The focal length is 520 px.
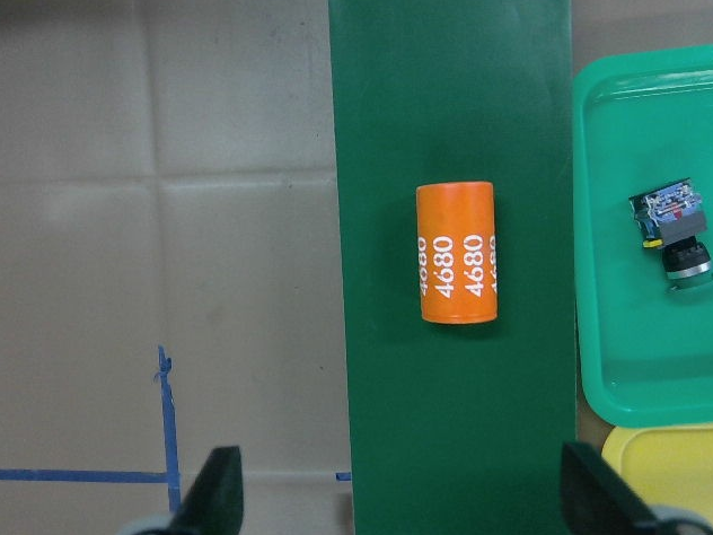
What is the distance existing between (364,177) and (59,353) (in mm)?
306

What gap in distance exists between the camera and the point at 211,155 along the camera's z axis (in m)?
0.413

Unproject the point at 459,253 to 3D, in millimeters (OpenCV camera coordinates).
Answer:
(61, -8, 305)

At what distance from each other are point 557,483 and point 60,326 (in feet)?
1.324

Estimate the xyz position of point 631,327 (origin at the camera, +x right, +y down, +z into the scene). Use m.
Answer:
(0.209, 0.046, 0.394)

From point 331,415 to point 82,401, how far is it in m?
0.211

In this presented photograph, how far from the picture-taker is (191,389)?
0.433 meters

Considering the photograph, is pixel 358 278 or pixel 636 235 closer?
pixel 358 278

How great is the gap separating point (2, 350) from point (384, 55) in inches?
15.57

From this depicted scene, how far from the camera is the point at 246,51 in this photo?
40.2 centimetres

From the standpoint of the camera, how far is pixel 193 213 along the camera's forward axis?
419 millimetres

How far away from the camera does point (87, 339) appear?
437 millimetres

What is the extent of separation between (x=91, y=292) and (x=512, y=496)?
0.358m

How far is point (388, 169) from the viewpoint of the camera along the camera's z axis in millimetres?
329

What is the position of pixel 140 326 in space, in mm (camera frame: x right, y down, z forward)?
(-178, 49, 432)

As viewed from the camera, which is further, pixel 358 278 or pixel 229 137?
pixel 229 137

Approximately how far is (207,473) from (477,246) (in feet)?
0.716

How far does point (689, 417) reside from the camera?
0.368 m

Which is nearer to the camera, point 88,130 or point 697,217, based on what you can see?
point 697,217

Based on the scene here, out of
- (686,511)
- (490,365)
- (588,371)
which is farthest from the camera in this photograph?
(686,511)

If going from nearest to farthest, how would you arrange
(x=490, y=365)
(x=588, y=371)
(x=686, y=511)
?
(x=490, y=365)
(x=588, y=371)
(x=686, y=511)

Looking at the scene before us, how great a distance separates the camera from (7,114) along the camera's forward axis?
1.397 feet

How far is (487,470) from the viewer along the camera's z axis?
343 mm
